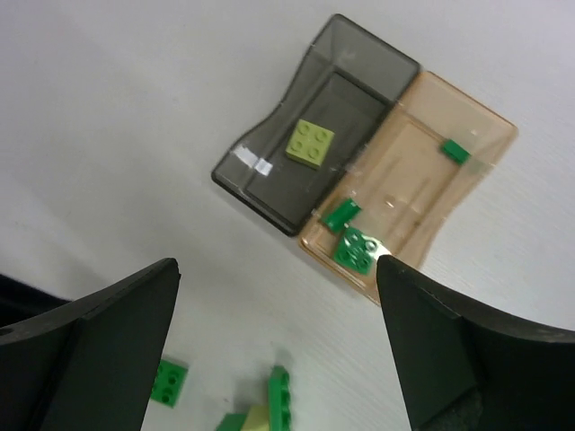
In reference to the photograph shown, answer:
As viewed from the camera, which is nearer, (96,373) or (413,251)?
(96,373)

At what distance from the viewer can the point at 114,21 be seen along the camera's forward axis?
0.35 metres

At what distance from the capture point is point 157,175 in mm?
332

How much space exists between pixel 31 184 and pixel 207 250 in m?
0.19

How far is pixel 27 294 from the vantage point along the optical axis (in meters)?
0.20

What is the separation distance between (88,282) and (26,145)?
5.99 inches

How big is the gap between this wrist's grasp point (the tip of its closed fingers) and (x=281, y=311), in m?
0.17

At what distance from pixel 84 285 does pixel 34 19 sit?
0.915 feet

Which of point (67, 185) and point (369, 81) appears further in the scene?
point (67, 185)

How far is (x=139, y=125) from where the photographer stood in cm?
33.9

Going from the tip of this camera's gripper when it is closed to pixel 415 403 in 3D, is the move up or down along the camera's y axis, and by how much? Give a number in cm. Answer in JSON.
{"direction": "down", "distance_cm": 3.6}

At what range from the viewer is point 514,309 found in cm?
29.4

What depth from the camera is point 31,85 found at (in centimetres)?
35.3

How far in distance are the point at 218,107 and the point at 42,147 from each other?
17.9 cm

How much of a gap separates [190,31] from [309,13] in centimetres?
11.7

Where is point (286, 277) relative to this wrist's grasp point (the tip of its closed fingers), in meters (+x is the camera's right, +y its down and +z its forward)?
(0.002, 0.032, 0.163)

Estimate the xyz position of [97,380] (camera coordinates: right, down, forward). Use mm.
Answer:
(-47, 40, 87)

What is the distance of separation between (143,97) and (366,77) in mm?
211

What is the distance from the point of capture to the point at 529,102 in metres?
0.31

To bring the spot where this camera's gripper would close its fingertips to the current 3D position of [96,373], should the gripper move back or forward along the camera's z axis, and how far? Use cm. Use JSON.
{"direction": "back", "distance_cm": 6.3}

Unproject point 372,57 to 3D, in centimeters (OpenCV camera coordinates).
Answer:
(6.6, -12.7, 27.9)

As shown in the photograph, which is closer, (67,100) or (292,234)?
(292,234)

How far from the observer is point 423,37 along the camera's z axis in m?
0.33

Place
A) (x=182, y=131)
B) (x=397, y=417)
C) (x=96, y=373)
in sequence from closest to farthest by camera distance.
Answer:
1. (x=96, y=373)
2. (x=397, y=417)
3. (x=182, y=131)

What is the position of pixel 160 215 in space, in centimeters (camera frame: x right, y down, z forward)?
(-11.9, -0.2, 32.7)

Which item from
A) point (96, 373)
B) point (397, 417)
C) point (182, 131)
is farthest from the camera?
point (182, 131)

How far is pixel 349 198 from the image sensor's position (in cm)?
30.6
